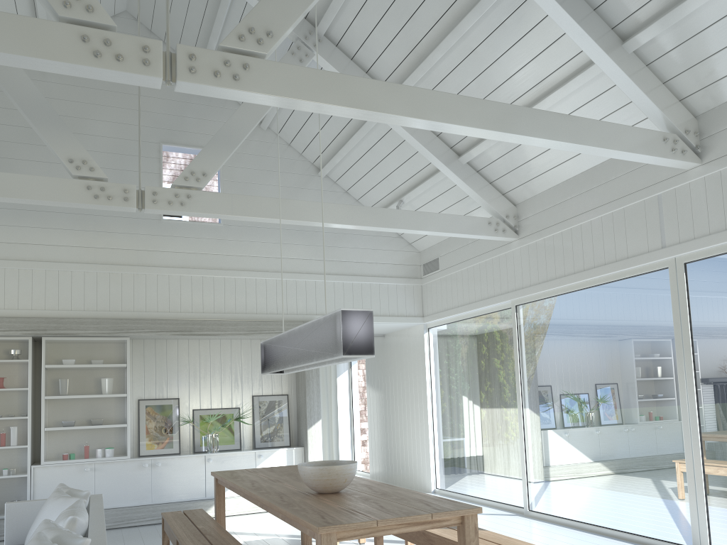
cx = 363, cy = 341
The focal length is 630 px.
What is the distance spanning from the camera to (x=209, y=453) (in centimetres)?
777

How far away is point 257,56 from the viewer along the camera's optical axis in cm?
358

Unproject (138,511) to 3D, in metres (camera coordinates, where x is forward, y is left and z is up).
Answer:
(7.23, 2.60, -1.97)

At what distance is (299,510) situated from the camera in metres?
3.39

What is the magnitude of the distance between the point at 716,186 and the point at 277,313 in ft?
17.1

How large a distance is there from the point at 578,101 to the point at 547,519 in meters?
4.14

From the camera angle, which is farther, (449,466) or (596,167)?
(449,466)

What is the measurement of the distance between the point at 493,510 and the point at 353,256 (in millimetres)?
3836

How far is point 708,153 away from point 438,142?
2.74 m

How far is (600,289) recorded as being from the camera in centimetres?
594

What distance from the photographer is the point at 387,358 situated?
1018 cm

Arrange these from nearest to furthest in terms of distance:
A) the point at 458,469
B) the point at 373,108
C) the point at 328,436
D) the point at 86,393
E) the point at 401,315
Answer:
the point at 373,108, the point at 86,393, the point at 458,469, the point at 401,315, the point at 328,436

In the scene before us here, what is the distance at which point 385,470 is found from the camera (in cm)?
1025

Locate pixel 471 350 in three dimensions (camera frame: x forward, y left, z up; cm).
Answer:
(804, -139, -13)

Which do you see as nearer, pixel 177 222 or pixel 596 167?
pixel 596 167

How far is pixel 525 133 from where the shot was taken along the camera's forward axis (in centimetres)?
424

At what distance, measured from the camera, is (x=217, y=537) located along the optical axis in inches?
165

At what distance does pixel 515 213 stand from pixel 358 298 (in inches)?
101

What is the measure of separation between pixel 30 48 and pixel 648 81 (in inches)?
165

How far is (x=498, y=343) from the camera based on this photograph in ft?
24.6

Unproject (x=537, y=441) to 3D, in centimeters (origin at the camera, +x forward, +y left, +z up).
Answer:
(677, -189, -108)

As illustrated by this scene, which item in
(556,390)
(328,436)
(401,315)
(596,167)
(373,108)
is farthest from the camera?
(328,436)

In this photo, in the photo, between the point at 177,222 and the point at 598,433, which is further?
the point at 177,222
